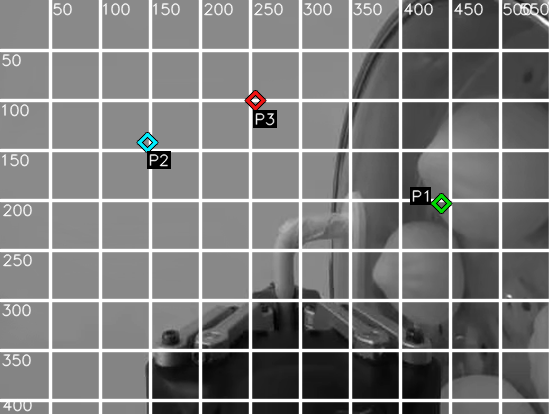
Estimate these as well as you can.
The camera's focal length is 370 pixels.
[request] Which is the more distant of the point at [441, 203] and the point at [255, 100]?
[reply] the point at [255, 100]
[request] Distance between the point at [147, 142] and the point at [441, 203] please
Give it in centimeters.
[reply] 40.0 cm
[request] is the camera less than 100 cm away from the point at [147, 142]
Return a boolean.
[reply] true
